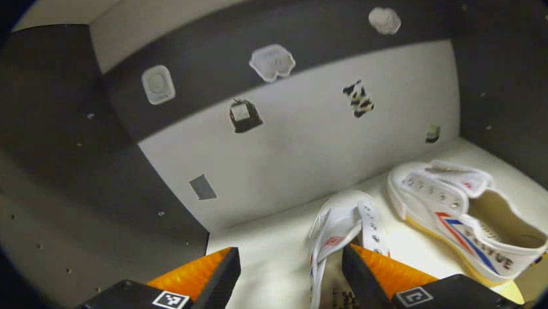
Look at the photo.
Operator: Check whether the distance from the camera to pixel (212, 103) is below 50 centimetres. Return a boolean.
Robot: True
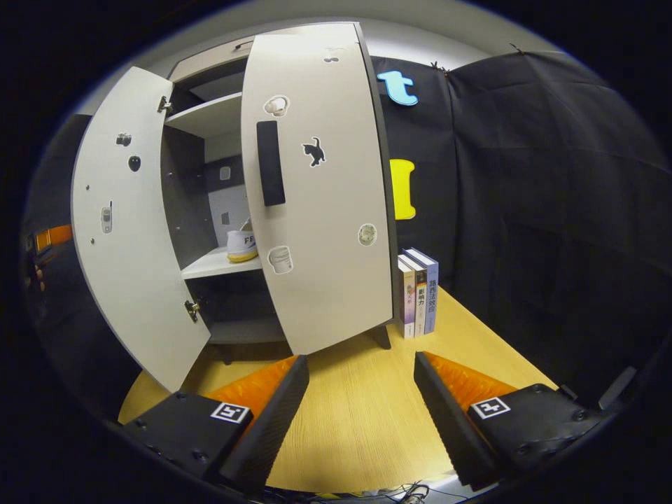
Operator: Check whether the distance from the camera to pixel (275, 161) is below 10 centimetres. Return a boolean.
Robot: False
